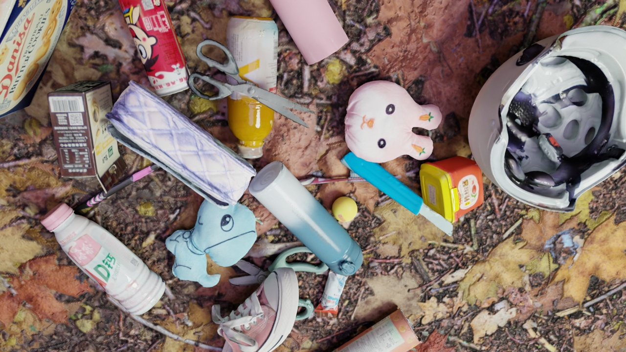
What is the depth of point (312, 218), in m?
0.65
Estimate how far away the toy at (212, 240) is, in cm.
69.0
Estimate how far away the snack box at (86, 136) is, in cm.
57.9
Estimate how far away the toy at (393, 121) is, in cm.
67.6
